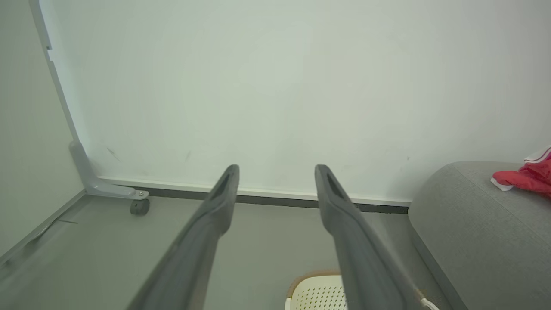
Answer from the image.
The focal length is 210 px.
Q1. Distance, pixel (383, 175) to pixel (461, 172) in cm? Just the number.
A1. 24.0

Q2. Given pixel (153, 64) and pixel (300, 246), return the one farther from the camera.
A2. pixel (300, 246)

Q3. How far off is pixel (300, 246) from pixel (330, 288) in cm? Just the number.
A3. 20.6

